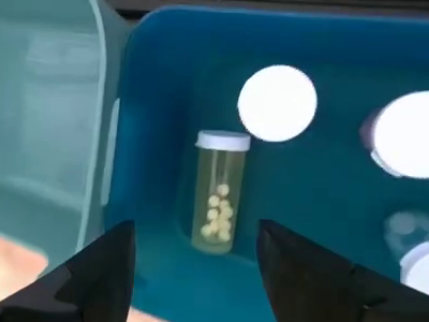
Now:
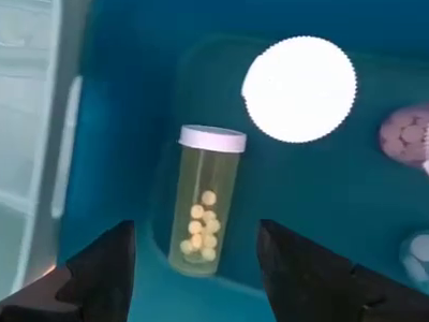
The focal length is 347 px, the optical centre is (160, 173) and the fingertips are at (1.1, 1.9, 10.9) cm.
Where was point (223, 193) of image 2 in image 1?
[234, 185]
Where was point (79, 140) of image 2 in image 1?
[120, 147]
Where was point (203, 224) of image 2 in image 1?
[219, 211]
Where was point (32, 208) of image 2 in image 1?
[87, 198]
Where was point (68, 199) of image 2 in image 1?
[111, 193]
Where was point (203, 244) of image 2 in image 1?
[219, 227]
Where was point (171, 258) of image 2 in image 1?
[193, 240]
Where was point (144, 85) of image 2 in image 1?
[167, 100]
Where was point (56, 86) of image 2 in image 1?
[103, 106]
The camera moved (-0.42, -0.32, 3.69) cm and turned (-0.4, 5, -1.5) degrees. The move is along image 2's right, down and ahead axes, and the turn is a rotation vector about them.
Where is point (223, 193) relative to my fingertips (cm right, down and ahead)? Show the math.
Same point in image 1: (234, 185)
Lens distortion: small
With the camera's turn undone = (234, 185) rotated by (0.4, -5, 1.5) degrees = (203, 184)
Disparity in x = 203 - 223 = -20 px
Pixels from centre = 203 - 160 = 43 px
Depth = (focal length * move right - pixels from centre * move ahead) / disparity = (347 * (-0.42) - 43 * 3.69) / (-20) = (-145.74 - 158.67) / (-20) = -304.41 / (-20) = 15.2 cm
Right of the camera = (x - centre x) * depth / focal length = (223 - 160) * 15.2 / 347 = 2.8 cm
Down from the camera = (y - centre y) * depth / focal length = (193 - 173) * 15.2 / 347 = 0.9 cm
Offset = (right, down, depth) - fingertips = (2.8, 0.9, 15.2) - (1.1, 1.9, 10.9) = (1.7, -1.0, 4.3) cm
If I closed now, would that point be between the fingertips? no
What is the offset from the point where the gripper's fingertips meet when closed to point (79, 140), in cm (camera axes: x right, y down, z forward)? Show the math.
Same point in image 1: (120, 147)
Lens distortion: small
With the camera's turn undone = (120, 147) rotated by (0.4, -5, 1.5) degrees = (90, 143)
Disparity in x = 90 - 79 = 11 px
Pixels from centre = 90 - 160 = -70 px
Depth = (focal length * move right - pixels from centre * move ahead) / disparity = (347 * (-0.42) - (-70) * 3.69) / 11 = (-145.74 - (-258.3)) / 11 = 112.56 / 11 = 10.2 cm
Right of the camera = (x - centre x) * depth / focal length = (79 - 160) * 10.2 / 347 = -2.4 cm
Down from the camera = (y - centre y) * depth / focal length = (140 - 173) * 10.2 / 347 = -1.0 cm
Offset = (right, down, depth) - fingertips = (-2.4, -1.0, 10.2) - (1.1, 1.9, 10.9) = (-3.5, -2.9, -0.7) cm
If I closed now, would that point be between the fingertips? no
